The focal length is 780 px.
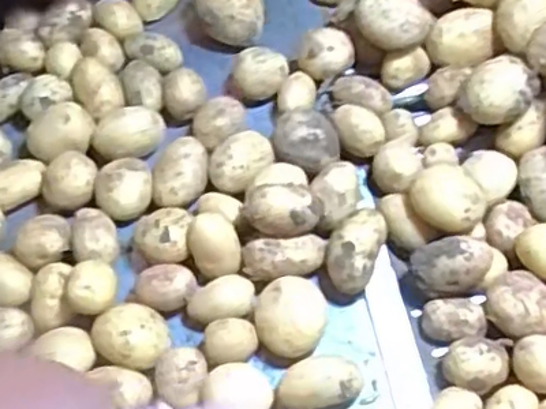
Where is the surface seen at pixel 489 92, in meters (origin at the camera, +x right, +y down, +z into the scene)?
(0.159, -0.083, 0.569)

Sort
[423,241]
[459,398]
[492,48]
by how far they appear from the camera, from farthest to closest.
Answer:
[492,48]
[423,241]
[459,398]

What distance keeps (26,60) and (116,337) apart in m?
0.27

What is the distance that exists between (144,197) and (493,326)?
27.4 cm

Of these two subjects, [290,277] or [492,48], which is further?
[492,48]

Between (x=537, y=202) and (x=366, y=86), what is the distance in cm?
16.0

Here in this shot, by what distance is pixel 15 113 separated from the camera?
2.141 feet

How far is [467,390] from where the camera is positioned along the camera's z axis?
1.673 feet

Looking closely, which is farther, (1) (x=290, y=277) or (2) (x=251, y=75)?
(2) (x=251, y=75)

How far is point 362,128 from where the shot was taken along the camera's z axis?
23.25 inches

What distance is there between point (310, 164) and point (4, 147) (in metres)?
0.25

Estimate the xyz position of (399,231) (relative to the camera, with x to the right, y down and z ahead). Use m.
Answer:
(0.092, 0.019, 0.567)

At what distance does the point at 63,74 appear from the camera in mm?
661

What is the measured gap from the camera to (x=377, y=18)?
60.6 centimetres

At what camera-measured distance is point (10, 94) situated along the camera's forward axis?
0.65 metres

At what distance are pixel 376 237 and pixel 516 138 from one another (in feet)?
0.47

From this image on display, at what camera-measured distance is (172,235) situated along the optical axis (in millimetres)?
565

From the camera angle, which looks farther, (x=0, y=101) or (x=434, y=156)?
(x=0, y=101)

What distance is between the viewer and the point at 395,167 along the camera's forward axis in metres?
0.58

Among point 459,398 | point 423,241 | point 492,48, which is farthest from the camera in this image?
point 492,48

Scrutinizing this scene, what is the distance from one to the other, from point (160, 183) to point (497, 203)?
252 millimetres

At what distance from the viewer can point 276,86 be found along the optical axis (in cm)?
63.5

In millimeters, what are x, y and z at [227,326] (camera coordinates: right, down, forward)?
(-32, 85, 541)
